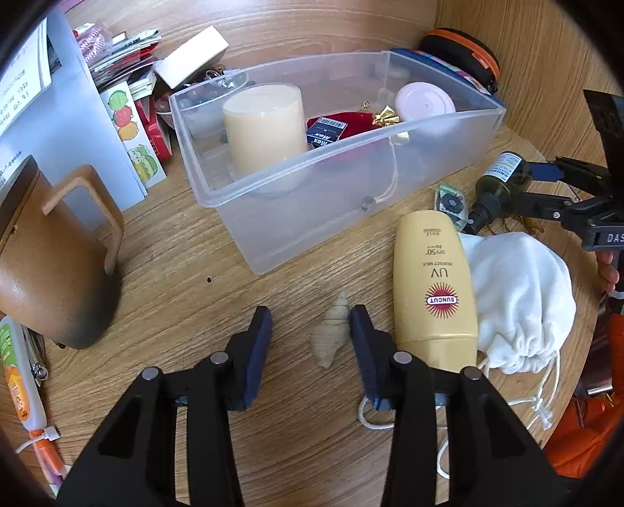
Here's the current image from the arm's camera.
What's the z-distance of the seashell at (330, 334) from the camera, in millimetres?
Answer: 117 millimetres
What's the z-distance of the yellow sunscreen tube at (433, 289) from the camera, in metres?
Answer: 0.108 metres
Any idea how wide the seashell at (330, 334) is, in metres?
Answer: 0.018 metres
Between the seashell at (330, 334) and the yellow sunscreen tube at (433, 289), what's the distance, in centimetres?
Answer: 5.7 centimetres
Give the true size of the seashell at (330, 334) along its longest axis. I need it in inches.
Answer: 1.3 inches
